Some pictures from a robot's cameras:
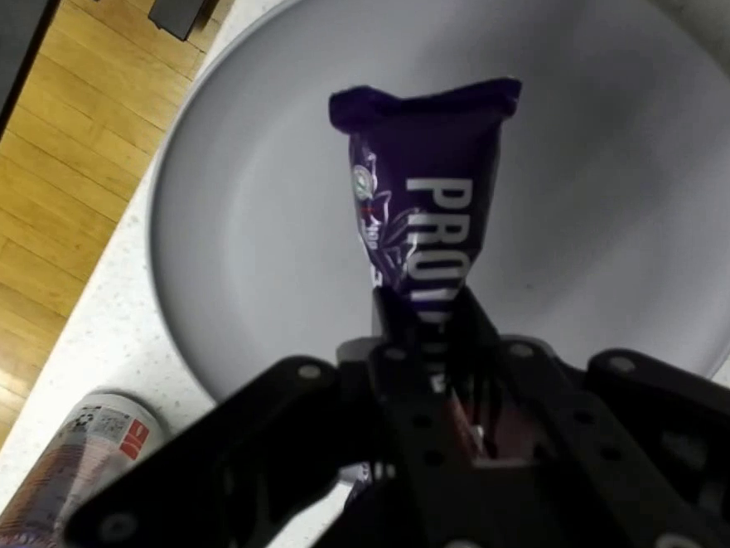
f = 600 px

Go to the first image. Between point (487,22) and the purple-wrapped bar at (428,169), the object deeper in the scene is point (487,22).
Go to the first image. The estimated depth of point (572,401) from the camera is 0.104 m.
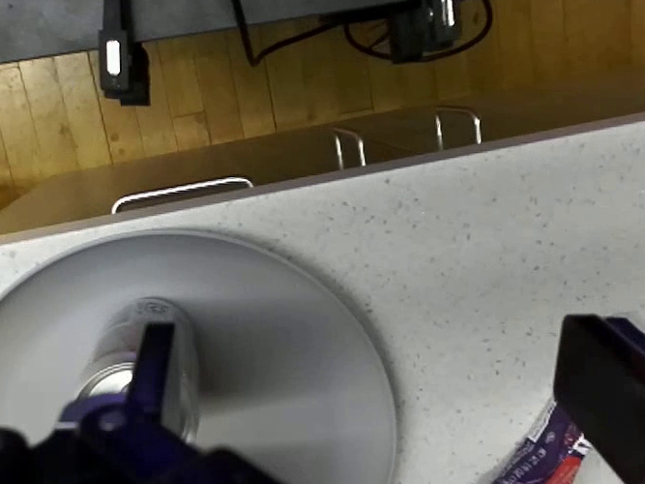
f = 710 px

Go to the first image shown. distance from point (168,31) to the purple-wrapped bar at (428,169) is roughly 0.990 m
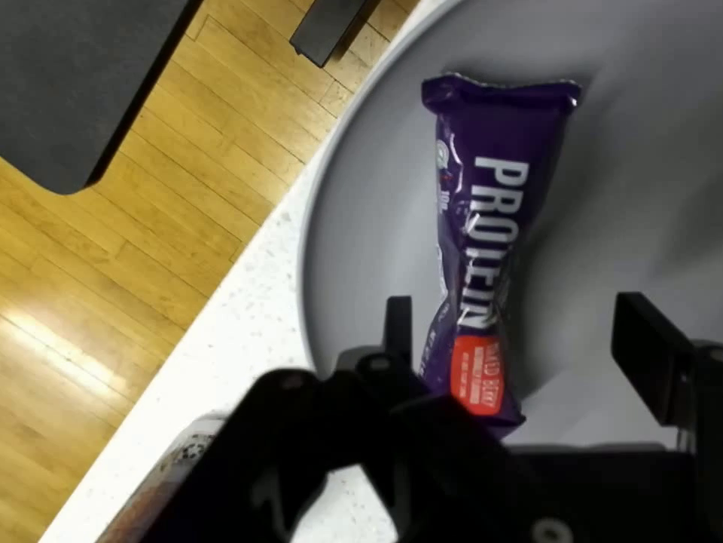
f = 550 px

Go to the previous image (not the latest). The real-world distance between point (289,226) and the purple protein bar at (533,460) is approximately 0.205 m.
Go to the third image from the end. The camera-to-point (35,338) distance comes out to 1.396 m.
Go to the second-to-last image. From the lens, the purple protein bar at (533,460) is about 0.438 m away.
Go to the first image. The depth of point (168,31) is 0.981 m.
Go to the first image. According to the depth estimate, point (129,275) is 0.295 m from the camera.
